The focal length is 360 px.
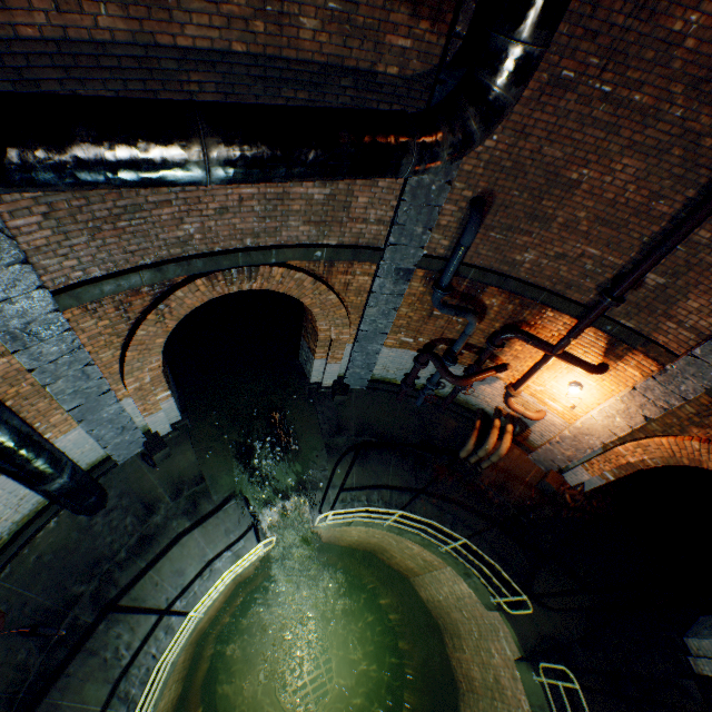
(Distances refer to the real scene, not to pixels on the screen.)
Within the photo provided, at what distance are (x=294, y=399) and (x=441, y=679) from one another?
10750 mm

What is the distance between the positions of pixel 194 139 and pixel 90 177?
2.62 feet

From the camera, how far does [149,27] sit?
328 centimetres

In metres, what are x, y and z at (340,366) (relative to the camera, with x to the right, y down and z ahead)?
(-0.39, 0.27, 9.24)

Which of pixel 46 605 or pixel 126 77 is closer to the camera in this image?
pixel 126 77

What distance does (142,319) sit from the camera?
5.51 meters

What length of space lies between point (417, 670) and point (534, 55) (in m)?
18.1

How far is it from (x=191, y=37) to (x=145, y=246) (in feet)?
8.03

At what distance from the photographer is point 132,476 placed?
299 inches

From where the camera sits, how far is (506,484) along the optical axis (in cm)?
935

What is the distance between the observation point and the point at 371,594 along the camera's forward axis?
53.5ft

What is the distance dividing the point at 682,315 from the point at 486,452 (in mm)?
4720

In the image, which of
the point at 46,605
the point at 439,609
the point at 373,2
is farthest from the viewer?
the point at 439,609

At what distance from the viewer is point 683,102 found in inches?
168

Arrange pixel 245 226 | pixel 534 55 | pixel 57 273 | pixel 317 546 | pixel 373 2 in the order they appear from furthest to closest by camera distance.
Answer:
1. pixel 317 546
2. pixel 245 226
3. pixel 57 273
4. pixel 373 2
5. pixel 534 55

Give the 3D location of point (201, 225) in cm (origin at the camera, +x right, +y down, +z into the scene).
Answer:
(-217, -184, 500)

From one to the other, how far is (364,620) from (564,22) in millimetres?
19880

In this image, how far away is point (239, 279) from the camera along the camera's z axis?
591cm

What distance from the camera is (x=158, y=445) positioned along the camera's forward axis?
7.64 meters

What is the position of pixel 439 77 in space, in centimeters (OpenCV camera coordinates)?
(100, -330, 422)

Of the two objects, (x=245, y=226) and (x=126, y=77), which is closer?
(x=126, y=77)

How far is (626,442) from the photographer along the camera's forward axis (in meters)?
7.57
